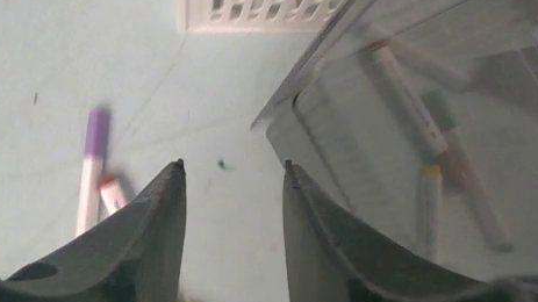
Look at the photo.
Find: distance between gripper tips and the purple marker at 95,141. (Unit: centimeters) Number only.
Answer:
20.0
